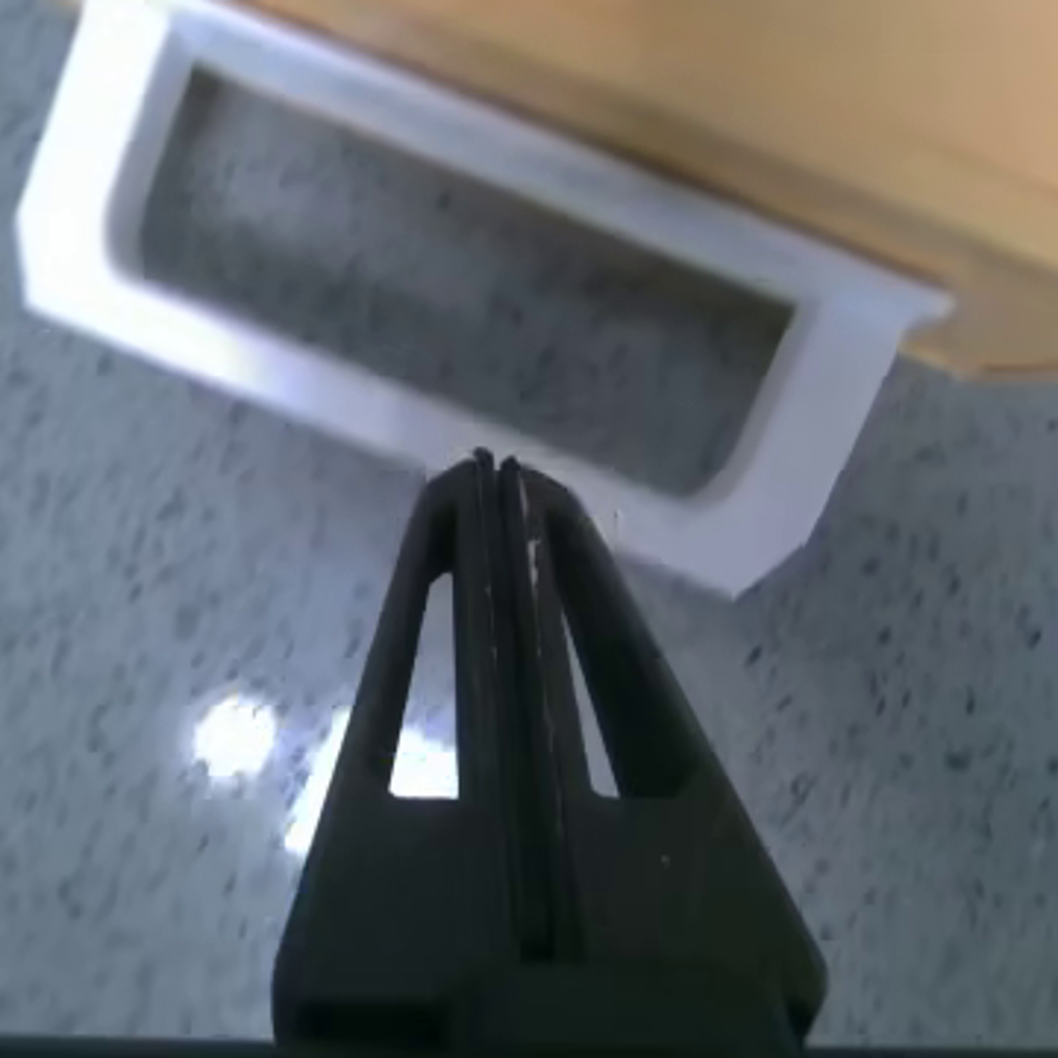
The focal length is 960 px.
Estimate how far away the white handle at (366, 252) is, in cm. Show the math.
Real span ≈ 14.4 cm
Endpoints: (47, 124), (851, 448)
Apparent span = √((851 - 47)² + (448 - 124)²) = 867 px
Distance from the camera = focal length · real span / apparent span = 960 · 14.4 / 867 = 15.9 cm
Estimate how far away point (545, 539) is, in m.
0.106
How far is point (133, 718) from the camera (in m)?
0.215
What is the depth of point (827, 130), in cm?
11.9
